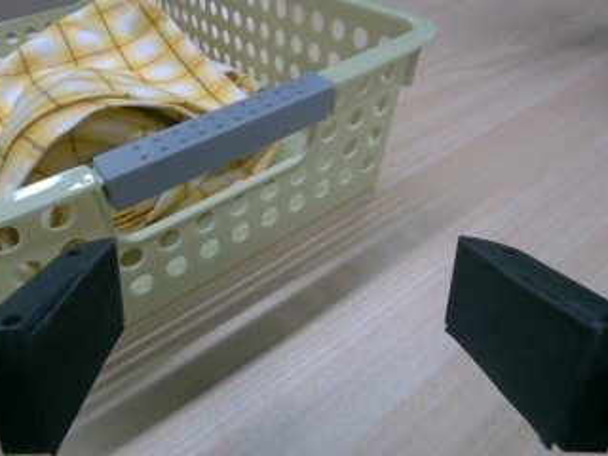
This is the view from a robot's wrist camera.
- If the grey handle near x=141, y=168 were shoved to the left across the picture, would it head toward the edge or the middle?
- the edge
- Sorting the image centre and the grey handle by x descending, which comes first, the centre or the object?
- the centre
